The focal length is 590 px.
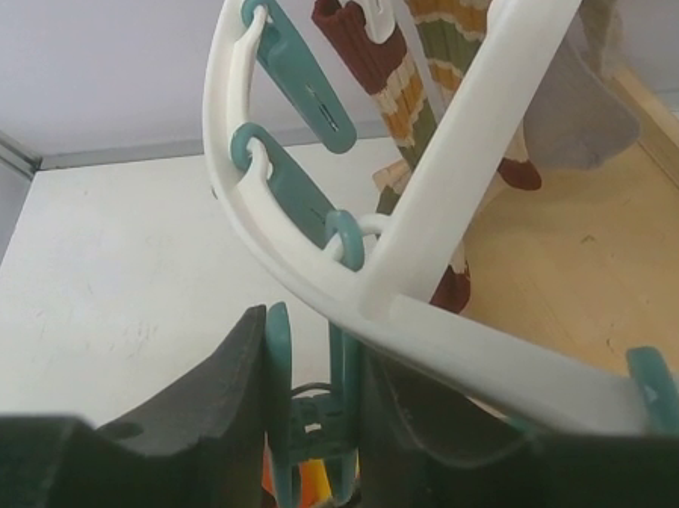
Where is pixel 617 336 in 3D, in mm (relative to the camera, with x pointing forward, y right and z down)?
(482, 224, 66)

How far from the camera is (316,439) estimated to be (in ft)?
0.45

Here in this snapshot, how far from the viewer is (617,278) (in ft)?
1.65

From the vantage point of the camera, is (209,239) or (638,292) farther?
(209,239)

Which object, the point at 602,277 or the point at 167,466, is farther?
the point at 602,277

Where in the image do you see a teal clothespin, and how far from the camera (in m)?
(315, 430), 0.139 m

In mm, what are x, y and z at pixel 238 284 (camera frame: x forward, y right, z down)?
(637, -110, 34)

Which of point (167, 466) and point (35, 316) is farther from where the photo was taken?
point (35, 316)

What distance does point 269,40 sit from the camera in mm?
203

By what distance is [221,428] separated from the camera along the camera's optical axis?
76 mm

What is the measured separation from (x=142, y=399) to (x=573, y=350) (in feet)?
1.40

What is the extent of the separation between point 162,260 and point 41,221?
0.24 meters

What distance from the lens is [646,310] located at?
19.05 inches

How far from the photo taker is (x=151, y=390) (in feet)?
2.02

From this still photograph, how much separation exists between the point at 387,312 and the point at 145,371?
0.56 meters

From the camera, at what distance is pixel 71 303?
0.71 metres

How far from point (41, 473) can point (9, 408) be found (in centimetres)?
75.9

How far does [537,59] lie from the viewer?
136mm
